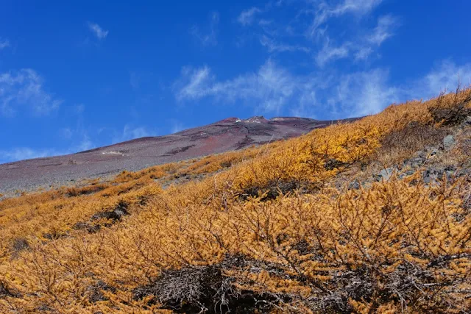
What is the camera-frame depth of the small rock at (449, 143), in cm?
594.9
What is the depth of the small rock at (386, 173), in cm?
517.6
